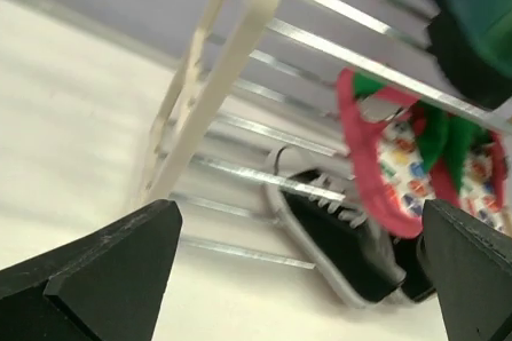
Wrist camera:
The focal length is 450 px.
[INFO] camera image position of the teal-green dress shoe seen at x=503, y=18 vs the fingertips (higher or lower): higher
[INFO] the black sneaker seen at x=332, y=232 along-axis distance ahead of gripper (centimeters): 20
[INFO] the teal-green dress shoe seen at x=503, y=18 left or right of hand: right
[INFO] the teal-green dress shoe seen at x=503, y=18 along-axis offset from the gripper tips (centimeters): 21
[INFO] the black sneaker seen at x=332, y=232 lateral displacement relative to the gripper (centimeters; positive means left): -3
